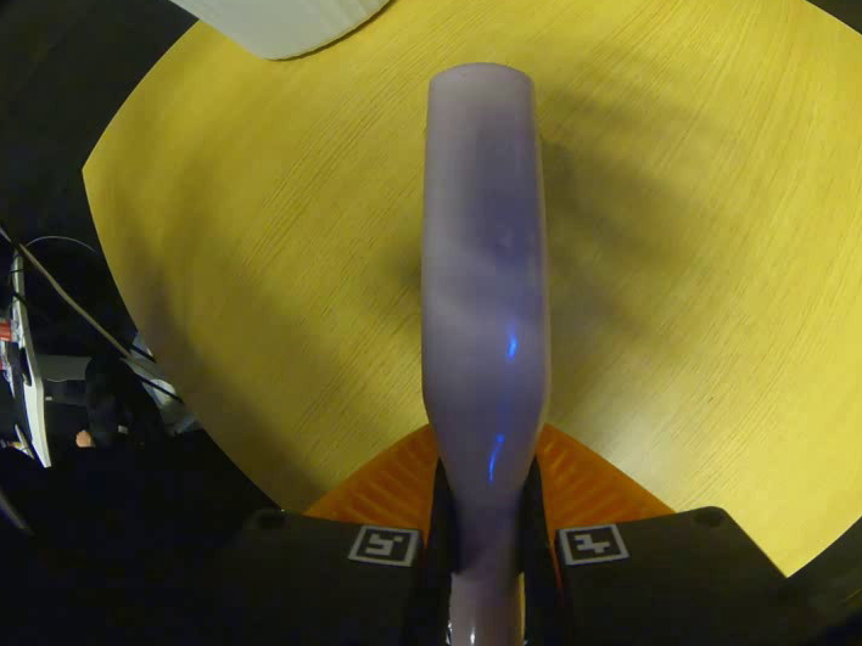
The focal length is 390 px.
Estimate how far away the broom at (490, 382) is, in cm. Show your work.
True size ≈ 3.2 cm
Edges: (423, 382), (547, 382)
Apparent size = 547 - 423 = 124 px
Distance from the camera = focal length * true size / apparent size = 390 * 3.2 / 124 = 10.1 cm
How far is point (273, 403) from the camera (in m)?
0.169
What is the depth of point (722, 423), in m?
0.128
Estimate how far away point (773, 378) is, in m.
0.125
